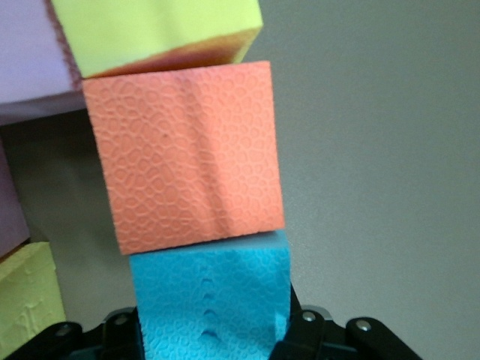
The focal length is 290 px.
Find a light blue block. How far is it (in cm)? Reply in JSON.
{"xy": [214, 299], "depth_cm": 10.7}
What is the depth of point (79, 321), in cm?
16.7
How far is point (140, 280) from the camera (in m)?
0.10
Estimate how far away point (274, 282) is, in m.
0.11
